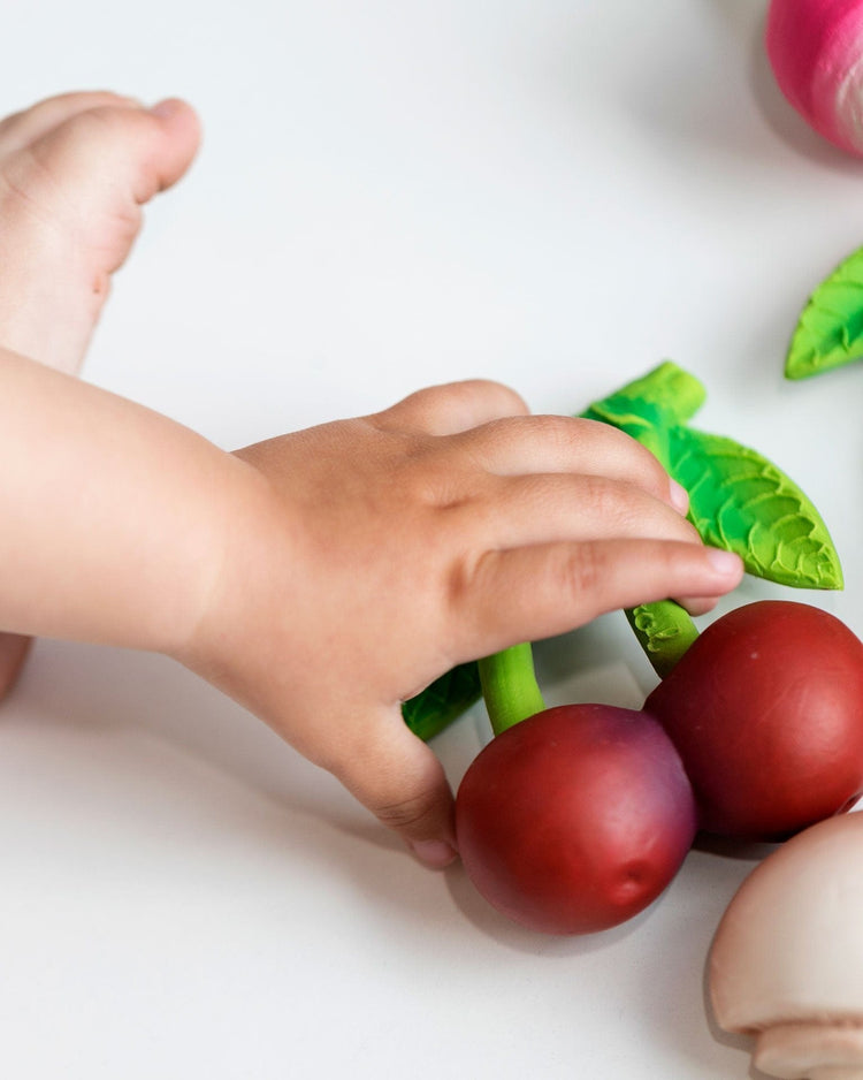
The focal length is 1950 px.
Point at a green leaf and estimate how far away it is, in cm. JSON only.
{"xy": [753, 510], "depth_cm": 36.6}
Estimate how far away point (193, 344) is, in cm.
42.1
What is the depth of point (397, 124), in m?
0.455
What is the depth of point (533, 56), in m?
0.465
